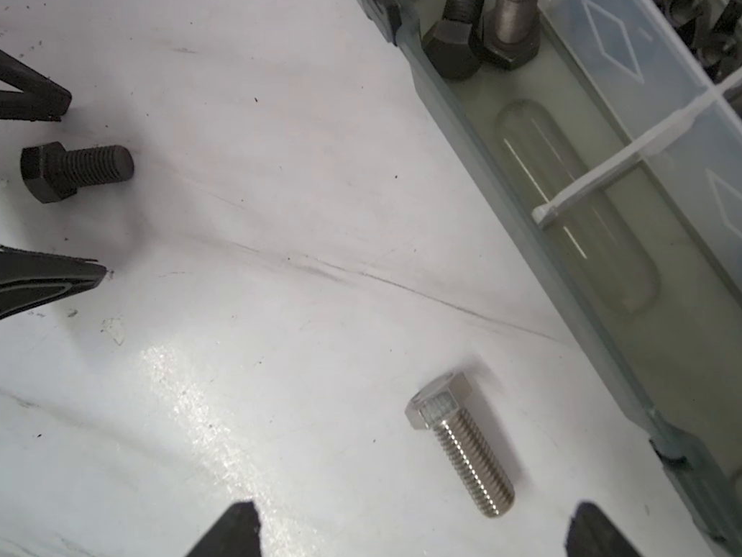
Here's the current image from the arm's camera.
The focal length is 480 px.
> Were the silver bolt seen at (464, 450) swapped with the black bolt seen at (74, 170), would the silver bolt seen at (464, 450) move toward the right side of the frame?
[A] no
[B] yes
A
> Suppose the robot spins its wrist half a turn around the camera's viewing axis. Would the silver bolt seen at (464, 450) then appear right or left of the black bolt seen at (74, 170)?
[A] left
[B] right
A
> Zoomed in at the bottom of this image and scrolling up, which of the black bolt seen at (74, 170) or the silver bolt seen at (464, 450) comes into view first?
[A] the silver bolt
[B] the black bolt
A
